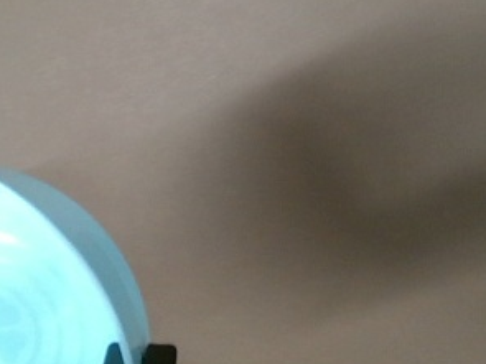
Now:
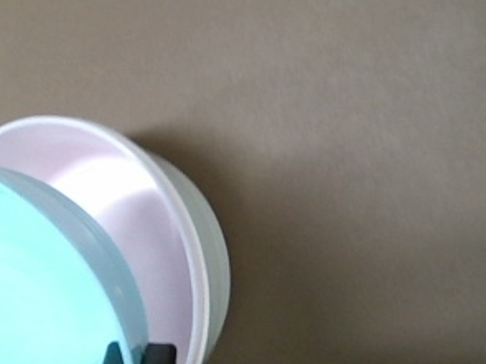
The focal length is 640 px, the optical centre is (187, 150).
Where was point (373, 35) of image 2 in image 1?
[91, 144]
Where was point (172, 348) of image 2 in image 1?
on the gripper
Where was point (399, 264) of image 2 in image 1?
hidden
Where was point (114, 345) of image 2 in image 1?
on the gripper
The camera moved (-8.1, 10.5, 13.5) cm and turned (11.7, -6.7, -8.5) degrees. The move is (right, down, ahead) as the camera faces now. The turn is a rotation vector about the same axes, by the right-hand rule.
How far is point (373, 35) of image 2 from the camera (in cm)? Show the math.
Match in image 1: (91, 144)
Lens distortion: small
With the camera's turn undone = (91, 144) rotated by (-11.7, 6.7, 8.5) degrees = (158, 267)
Disparity in y = 267 − 35 = 232 px
Pixels from centre = 267 − 150 = 117 px
Depth = (focal length × move down − pixels from centre × move ahead) / disparity = (640 × 10.5 − 117 × 13.5) / 232 = (6720 − 1579.5) / 232 = 5140.5 / 232 = 22.2 cm
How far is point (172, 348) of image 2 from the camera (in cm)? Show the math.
Match in image 1: it moves with the camera, so can't triangulate
Estimated depth ≈ 15.6 cm
